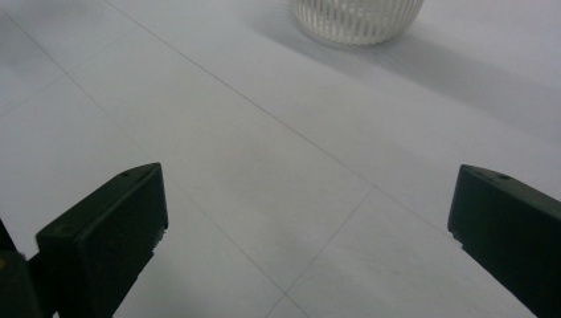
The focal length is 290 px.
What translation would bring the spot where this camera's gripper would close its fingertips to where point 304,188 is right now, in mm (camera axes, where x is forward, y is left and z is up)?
(90, -9, -12)

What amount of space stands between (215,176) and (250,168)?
0.090ft

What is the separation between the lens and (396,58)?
0.25 meters

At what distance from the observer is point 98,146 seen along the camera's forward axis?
0.793 feet

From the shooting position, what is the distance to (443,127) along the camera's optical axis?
0.699 ft

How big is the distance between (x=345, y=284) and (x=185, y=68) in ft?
0.77

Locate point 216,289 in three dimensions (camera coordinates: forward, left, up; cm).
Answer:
(17.7, 3.9, -8.0)

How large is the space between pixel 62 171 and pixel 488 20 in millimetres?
397

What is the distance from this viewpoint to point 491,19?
0.866ft

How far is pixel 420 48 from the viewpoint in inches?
10.03

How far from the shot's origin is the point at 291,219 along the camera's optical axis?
193 mm

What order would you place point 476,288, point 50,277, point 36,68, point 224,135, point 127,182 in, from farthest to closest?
point 36,68 → point 224,135 → point 476,288 → point 127,182 → point 50,277

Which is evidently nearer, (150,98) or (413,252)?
(413,252)

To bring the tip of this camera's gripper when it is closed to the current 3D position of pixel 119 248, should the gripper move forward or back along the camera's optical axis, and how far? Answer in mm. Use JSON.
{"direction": "back", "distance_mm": 45}

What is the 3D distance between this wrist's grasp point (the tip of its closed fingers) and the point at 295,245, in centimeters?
8.6

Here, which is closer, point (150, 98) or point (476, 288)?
point (476, 288)

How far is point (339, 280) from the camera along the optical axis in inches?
6.77

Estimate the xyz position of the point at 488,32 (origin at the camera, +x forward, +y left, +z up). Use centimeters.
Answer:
(25.6, -18.9, 11.4)

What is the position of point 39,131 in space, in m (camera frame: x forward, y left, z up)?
(0.257, 0.217, 0.025)

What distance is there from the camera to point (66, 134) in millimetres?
253

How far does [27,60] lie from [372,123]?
0.37 meters

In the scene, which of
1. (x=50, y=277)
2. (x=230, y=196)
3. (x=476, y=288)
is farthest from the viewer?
(x=230, y=196)

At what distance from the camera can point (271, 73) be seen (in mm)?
261

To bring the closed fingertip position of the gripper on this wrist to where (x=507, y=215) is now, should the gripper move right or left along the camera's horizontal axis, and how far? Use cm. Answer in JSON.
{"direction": "right", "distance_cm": 5.0}

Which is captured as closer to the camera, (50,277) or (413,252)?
(50,277)

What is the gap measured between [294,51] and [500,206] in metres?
0.23

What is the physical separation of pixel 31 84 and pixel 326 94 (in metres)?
0.30
